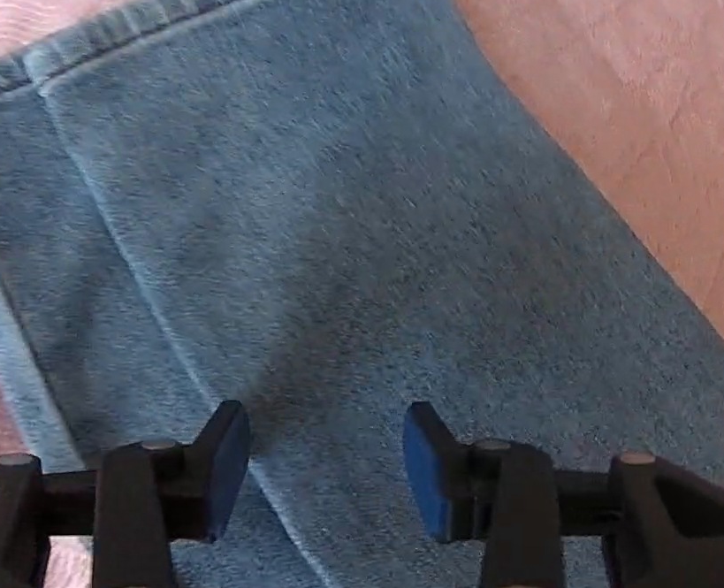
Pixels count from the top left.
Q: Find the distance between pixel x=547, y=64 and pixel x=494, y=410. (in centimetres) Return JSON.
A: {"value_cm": 13.8}
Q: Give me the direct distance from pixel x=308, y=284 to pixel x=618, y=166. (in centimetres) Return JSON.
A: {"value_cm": 13.9}
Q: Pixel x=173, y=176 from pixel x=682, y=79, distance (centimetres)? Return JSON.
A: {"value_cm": 24.8}
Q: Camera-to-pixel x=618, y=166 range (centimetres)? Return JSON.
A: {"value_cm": 23.9}
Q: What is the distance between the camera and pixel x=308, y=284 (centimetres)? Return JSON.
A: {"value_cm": 17.5}
